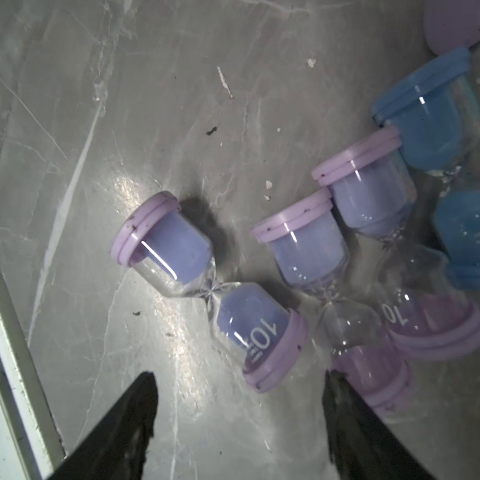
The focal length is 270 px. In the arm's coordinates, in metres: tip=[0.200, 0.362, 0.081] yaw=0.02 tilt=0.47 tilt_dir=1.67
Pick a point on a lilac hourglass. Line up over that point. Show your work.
Lilac hourglass: pixel (209, 291)
Where the gripper would land: (239, 348)
Gap right in the image ~ -0.019 m
Gap up in the image ~ 0.020 m
Image right, in the arm's axes = (cos(yaw), sin(yaw)) = (cos(0.02), sin(0.02)) = (1.000, 0.020)
Image up, in the arm's axes = (-sin(yaw), cos(yaw)) = (-0.020, 1.000)
Move = gap right * image right + gap up * image up = -0.019 * (1.000, 0.020) + 0.020 * (-0.020, 1.000) = (-0.019, 0.020) m
Goal = tip + move = (0.200, 0.362) + (-0.019, 0.020) = (0.181, 0.382) m
Distance to move = sqrt((-0.019)**2 + 0.020**2) = 0.028 m
Lined up to begin with (within 0.02 m)? 0.028 >= 0.02, so no
